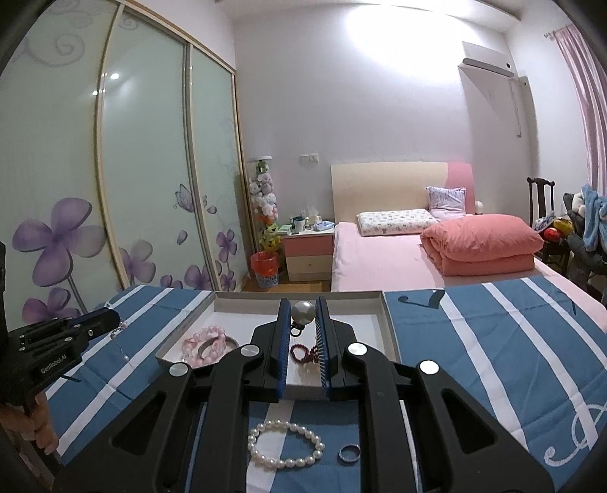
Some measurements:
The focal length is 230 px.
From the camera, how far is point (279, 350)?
Relative to the camera, point (279, 350) sits at a depth of 7.4 centimeters.

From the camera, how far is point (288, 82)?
Relative to the camera, point (288, 82) sits at a depth of 195.7 centimeters.

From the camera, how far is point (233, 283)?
Relative to the camera, point (233, 283) sits at a depth of 199.7 centimeters.

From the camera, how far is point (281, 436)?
Relative to the camera, point (281, 436) sits at a depth of 18.4 centimeters.

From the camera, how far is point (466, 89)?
Relative to the camera, point (466, 89) sits at a depth of 162.0 centimeters.

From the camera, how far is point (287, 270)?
Relative to the camera, point (287, 270) sits at a depth of 228.8 centimeters.

